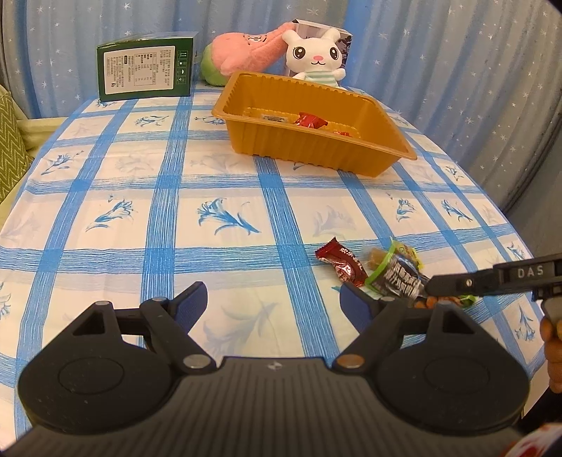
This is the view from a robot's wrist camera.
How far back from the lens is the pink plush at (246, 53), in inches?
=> ~19.1 in
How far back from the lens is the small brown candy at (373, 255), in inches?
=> ~9.5 in
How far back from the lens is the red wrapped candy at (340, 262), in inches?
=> ~8.9 in
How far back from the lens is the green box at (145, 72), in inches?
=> ~16.2 in
